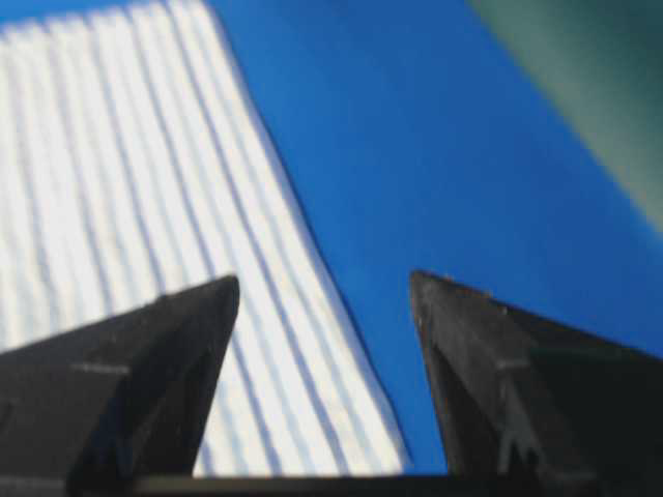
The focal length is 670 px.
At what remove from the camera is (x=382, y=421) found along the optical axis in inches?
11.76

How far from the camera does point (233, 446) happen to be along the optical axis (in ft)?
0.957

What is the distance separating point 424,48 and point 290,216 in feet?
0.575

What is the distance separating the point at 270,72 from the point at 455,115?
12.3 cm

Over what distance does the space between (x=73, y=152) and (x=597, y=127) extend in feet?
1.003

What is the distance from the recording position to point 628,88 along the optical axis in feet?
1.280

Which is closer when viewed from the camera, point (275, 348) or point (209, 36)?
point (275, 348)

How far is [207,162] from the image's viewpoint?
0.389 m

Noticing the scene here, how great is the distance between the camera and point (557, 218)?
371 mm

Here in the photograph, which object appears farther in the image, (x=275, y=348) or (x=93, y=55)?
(x=93, y=55)

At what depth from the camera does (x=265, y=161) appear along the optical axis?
15.40 inches

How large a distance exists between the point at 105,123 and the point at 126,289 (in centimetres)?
12.2

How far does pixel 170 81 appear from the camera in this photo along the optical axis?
424mm

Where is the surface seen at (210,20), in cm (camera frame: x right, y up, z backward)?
(-7.9, 16.2, -45.9)

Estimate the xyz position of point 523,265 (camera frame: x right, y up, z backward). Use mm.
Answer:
(103, -4, -352)

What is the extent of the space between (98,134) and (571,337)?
13.94 inches

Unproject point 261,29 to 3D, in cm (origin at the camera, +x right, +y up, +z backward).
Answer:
(-4.5, 15.6, -45.8)

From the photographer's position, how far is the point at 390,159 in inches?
15.65

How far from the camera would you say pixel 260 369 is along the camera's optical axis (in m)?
0.313

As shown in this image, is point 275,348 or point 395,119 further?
point 395,119

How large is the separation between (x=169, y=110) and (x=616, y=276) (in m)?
0.272
